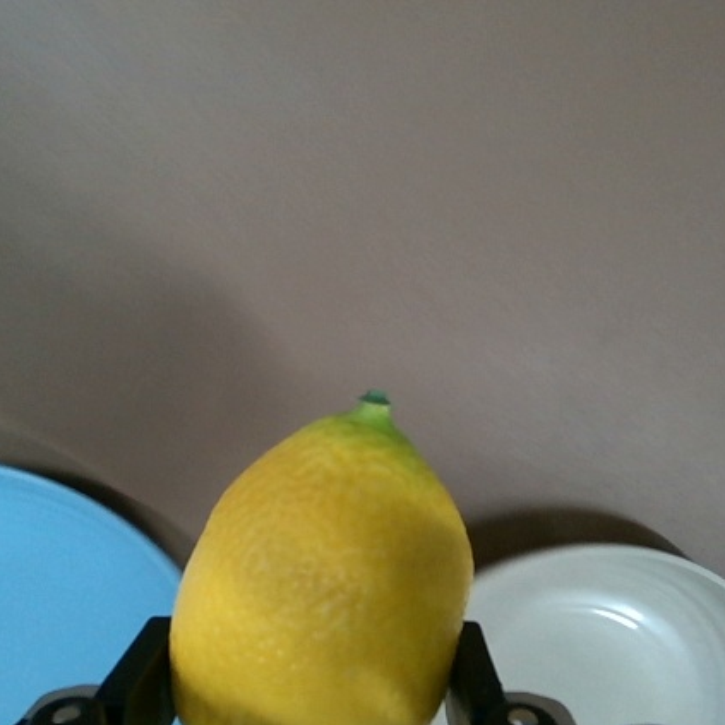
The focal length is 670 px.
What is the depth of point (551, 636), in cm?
28.7
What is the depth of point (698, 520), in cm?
28.6
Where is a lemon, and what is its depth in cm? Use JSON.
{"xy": [317, 621], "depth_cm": 11.6}
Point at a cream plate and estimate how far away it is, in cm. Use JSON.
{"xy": [629, 635], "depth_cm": 29.0}
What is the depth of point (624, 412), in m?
0.272
